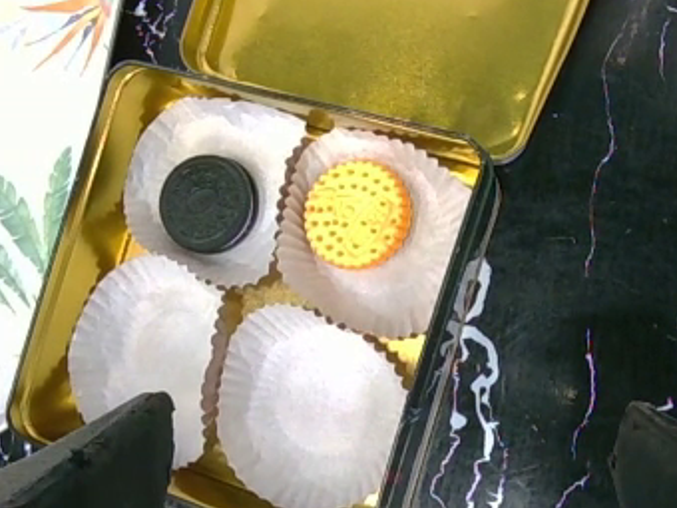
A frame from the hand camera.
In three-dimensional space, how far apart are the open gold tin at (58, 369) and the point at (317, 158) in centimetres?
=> 15.1
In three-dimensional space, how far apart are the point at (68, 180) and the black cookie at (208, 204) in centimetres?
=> 8.6
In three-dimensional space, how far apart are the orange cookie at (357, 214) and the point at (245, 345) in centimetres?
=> 7.5
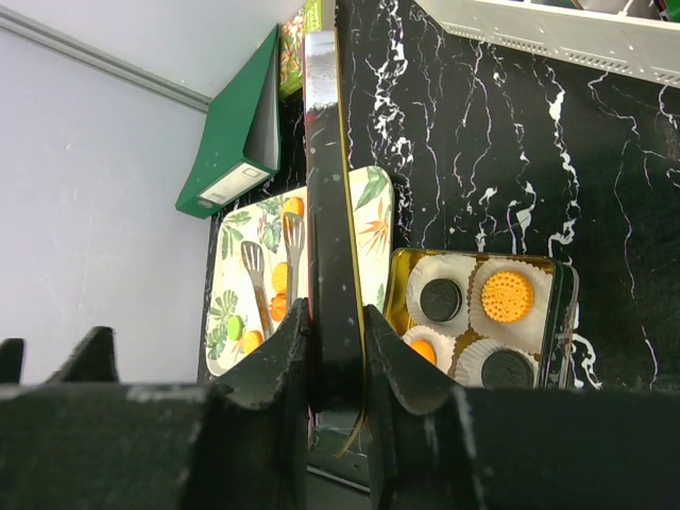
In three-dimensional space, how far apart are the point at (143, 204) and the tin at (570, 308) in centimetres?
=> 81.4
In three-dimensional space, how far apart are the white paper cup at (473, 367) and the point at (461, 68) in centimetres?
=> 33.5
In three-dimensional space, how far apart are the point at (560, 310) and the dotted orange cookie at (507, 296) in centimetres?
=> 5.9
